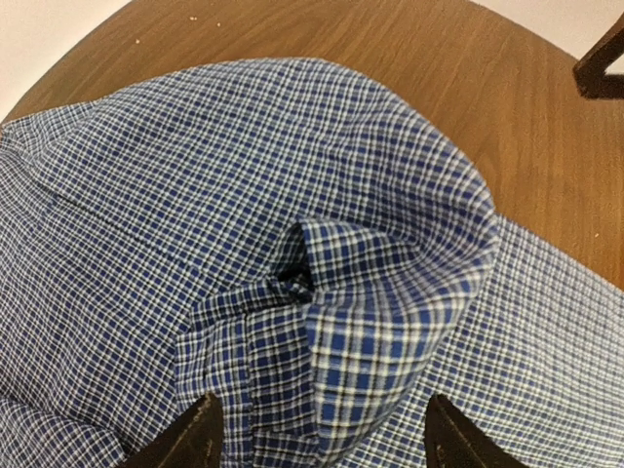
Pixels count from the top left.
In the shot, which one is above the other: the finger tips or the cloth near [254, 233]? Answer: The cloth near [254, 233].
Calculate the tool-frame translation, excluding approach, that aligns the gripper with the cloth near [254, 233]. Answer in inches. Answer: 1.4 in left, 0.8 in up.
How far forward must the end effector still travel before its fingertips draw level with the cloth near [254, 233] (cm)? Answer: 9.6 cm.
